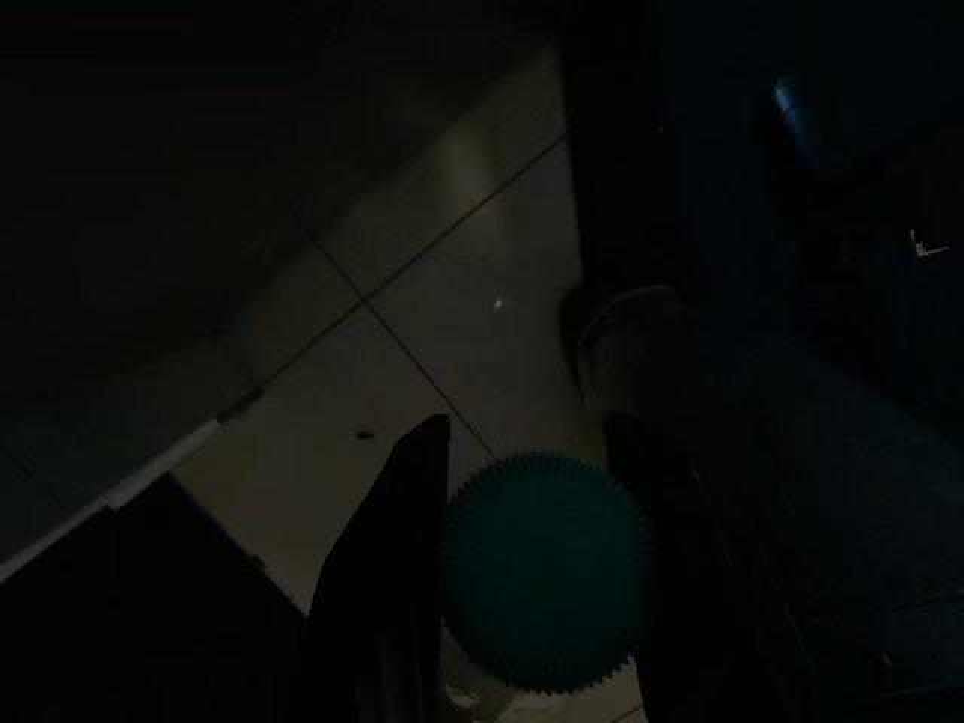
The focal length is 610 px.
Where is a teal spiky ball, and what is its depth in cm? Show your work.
Pixel: (547, 565)
Edges: (546, 454), (546, 692)
Apparent size = 692 − 454 = 238 px
Physical size ≈ 2.9 cm
Depth = focal length × physical size / apparent size = 610 × 2.9 / 238 = 7.4 cm
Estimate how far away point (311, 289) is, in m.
0.623
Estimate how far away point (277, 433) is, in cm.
66.2
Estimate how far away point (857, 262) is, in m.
0.568
